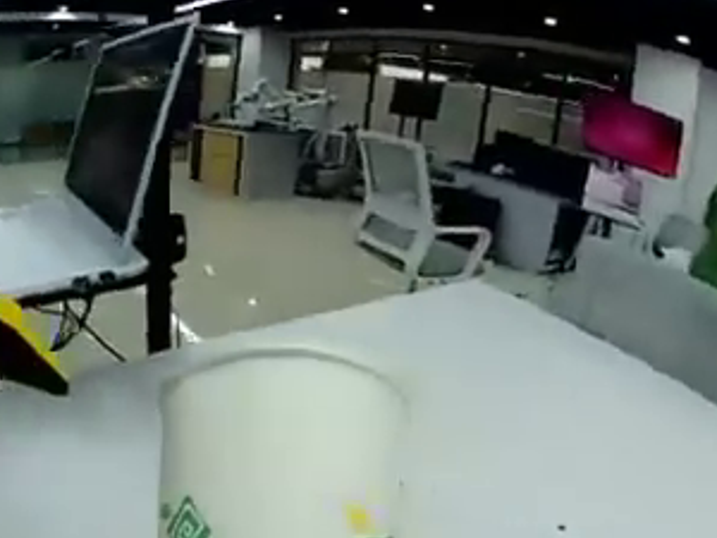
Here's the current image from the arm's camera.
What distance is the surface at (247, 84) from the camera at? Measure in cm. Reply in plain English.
The camera is 578 centimetres from the surface at (247, 84).
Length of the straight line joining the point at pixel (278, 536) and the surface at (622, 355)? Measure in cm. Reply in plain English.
They're about 98 centimetres apart.
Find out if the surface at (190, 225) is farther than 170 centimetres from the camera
yes
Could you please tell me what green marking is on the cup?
A diamond-shaped logo
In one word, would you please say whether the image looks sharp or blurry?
Blurry
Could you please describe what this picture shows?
A white cup is in the foreground by a white tabletop, with an office containing desks, chairs and screens behind it.
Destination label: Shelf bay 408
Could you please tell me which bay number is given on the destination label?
Bay 408
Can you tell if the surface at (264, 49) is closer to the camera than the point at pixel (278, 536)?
no
